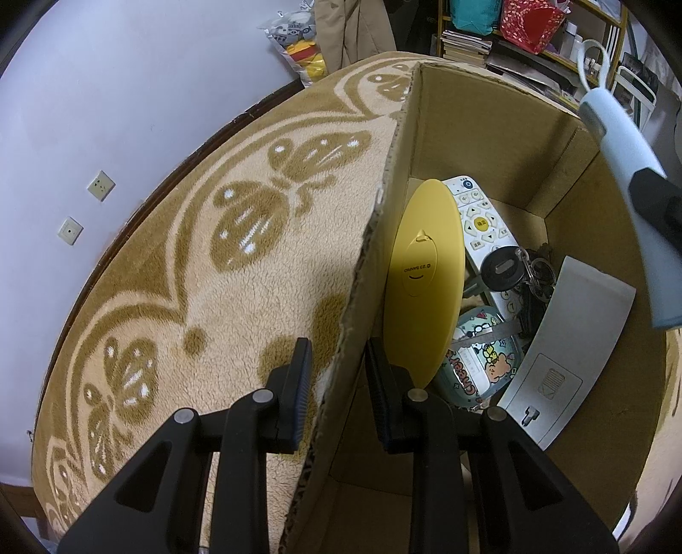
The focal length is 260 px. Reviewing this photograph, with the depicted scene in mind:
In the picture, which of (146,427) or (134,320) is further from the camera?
(134,320)

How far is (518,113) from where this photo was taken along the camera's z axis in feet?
0.359

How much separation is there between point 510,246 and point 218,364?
0.708 ft

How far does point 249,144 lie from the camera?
0.278 m

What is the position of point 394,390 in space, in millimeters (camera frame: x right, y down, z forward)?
(18, 37, 80)

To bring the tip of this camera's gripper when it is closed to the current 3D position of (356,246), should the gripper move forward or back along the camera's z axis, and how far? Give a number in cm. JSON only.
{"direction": "forward", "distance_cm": 6.6}

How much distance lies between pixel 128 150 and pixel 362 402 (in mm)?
1025

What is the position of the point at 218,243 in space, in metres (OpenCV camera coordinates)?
(-0.109, -0.032, 0.222)

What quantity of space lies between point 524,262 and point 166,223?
0.330 m

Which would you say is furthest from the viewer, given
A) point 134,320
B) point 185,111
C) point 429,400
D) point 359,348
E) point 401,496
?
point 185,111

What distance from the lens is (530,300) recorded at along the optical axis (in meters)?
0.129

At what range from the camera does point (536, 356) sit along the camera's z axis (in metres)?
0.105

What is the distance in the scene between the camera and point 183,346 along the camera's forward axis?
184 mm

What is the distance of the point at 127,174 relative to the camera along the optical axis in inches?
26.29

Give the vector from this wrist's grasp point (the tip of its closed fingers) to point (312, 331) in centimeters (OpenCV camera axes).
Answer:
(-1.7, 0.1, 4.3)

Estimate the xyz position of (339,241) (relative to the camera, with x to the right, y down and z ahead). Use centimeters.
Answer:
(0.1, -2.8, 20.0)

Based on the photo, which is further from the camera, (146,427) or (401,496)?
(146,427)

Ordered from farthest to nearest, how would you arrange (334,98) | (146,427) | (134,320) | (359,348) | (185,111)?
(185,111)
(334,98)
(134,320)
(146,427)
(359,348)

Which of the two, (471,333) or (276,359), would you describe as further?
(276,359)

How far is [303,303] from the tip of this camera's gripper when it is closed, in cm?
6.0

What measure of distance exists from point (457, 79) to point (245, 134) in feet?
0.899

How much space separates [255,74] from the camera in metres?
0.810

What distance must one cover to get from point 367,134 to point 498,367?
0.251 metres

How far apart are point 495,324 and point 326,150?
223 millimetres

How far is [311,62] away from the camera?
779 millimetres

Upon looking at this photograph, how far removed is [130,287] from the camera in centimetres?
22.0

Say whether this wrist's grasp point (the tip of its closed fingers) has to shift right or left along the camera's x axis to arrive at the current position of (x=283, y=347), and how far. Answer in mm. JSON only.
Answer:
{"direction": "left", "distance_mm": 37}
